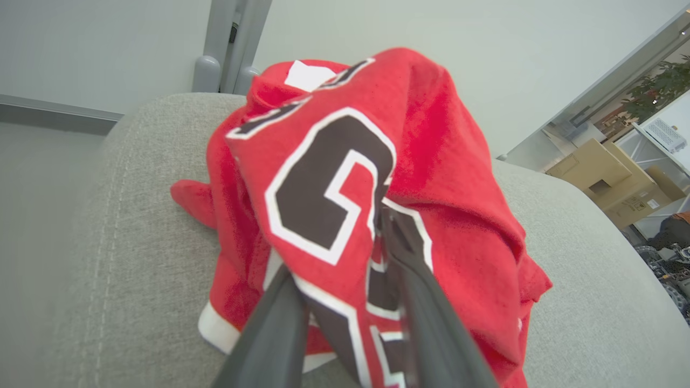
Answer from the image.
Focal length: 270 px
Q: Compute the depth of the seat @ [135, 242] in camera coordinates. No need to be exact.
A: 140 millimetres
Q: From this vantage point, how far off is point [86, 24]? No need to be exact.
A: 350 millimetres
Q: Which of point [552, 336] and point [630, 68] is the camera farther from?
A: Point [630, 68]
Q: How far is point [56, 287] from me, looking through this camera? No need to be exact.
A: 141 millimetres
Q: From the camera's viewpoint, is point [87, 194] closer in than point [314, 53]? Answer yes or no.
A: Yes
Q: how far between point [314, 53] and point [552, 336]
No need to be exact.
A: 522 millimetres
